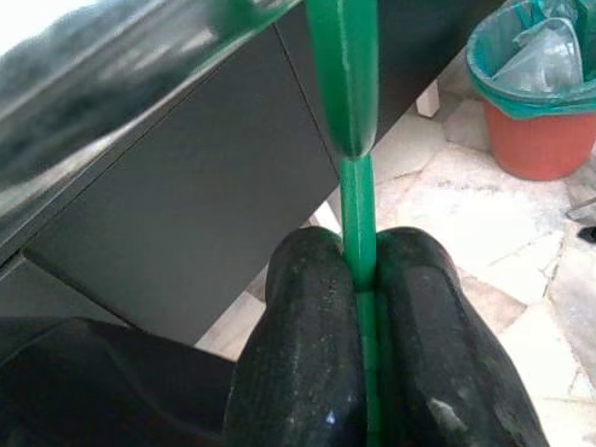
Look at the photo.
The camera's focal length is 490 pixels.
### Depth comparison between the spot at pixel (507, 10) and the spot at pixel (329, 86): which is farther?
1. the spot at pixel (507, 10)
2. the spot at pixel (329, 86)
1

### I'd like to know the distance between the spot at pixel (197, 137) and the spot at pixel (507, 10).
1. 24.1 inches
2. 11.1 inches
1

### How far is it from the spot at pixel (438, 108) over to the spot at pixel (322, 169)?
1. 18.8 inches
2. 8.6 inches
1

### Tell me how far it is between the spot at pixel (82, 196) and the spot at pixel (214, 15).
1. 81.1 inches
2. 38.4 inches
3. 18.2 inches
3

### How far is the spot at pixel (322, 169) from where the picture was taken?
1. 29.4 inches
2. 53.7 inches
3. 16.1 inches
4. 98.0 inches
1

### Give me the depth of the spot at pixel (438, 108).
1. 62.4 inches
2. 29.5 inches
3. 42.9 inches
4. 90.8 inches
3

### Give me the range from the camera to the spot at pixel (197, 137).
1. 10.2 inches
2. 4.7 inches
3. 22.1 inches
3

